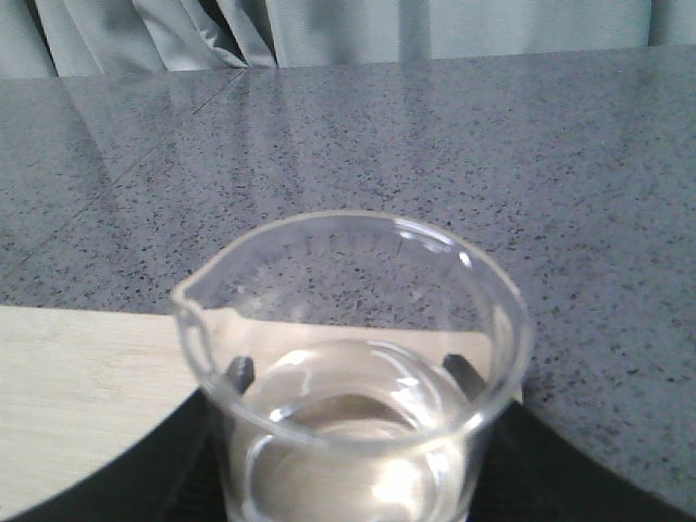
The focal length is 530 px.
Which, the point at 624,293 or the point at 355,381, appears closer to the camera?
the point at 355,381

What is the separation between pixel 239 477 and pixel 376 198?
175 millimetres

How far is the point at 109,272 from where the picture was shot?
0.23 m

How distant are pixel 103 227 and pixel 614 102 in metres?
0.29

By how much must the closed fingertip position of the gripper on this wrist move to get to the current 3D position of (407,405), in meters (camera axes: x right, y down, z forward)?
(0.013, 0.007, 0.017)

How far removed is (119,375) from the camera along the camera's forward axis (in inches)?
6.19

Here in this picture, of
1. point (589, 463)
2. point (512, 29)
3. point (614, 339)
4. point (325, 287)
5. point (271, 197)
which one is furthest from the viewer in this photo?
point (512, 29)

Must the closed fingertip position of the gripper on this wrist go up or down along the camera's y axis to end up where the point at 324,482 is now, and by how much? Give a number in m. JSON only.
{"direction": "down", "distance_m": 0.019}

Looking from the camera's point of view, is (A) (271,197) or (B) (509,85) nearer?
(A) (271,197)

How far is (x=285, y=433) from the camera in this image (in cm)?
11.9

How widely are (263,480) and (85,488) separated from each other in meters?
0.06

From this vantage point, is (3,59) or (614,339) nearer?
(614,339)

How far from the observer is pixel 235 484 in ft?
0.33

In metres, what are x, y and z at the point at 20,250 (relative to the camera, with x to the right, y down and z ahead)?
(-0.160, 0.000, 0.258)

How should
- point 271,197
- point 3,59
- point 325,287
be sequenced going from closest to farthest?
point 325,287
point 271,197
point 3,59

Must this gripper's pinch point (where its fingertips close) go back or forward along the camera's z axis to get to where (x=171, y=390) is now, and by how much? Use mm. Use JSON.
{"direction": "forward", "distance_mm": 33}

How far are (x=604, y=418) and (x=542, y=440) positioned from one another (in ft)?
0.26

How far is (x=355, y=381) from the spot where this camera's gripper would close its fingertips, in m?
0.03

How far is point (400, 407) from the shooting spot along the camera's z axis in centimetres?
13.4

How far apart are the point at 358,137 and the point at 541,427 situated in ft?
0.85

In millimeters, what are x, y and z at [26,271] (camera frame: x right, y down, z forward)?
(-147, 10, 243)

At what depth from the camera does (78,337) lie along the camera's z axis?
6.82 inches

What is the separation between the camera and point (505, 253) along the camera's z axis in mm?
213

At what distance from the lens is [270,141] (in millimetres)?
333

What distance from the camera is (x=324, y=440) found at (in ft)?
0.39

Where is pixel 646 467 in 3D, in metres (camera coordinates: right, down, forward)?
(0.074, 0.054, 0.134)

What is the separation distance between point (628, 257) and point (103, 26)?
0.46 m
